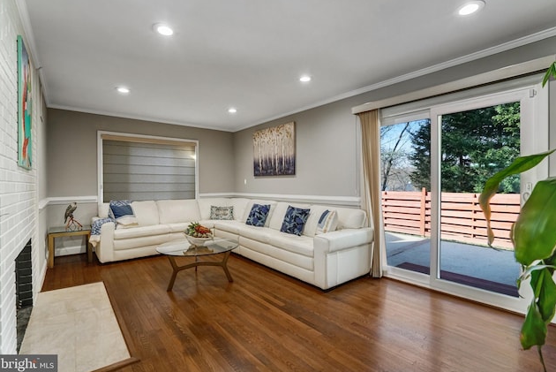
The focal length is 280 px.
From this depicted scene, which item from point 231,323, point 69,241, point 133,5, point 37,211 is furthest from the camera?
point 69,241

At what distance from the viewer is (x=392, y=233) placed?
373 centimetres

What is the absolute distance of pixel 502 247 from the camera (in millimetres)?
2885

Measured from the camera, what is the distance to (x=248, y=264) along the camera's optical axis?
4263mm

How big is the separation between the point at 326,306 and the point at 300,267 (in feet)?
2.30

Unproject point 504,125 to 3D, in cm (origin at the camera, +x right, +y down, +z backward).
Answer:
(224, -60, -277)

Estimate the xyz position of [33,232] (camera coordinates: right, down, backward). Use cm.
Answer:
(-247, 47, -284)

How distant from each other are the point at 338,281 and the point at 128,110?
4486 millimetres

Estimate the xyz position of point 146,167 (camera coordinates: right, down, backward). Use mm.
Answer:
(-2599, -365, -5543)

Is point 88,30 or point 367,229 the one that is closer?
point 88,30

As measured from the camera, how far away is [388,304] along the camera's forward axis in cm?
287

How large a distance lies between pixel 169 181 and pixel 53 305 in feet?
10.7

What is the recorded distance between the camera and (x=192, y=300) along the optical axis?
116 inches

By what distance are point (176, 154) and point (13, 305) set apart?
171 inches

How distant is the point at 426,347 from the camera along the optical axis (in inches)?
83.0

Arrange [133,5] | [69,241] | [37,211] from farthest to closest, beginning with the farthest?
[69,241], [37,211], [133,5]

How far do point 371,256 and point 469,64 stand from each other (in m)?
2.45

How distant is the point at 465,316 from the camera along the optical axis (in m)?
2.59

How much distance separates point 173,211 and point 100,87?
2492 millimetres

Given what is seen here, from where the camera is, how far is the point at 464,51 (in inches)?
110

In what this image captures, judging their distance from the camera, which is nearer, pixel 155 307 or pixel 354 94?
pixel 155 307

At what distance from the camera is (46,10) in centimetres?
212
